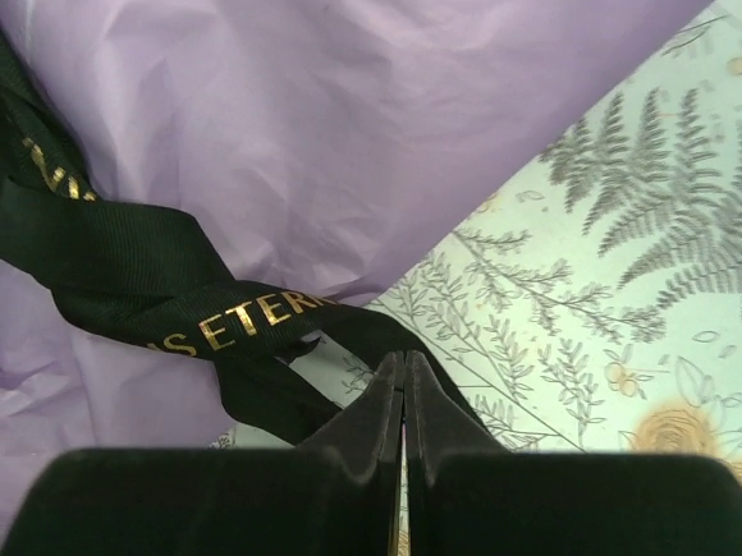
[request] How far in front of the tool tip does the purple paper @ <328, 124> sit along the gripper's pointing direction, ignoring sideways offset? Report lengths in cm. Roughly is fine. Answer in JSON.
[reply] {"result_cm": 5}
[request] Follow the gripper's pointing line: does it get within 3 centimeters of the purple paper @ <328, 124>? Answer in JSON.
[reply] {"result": false}
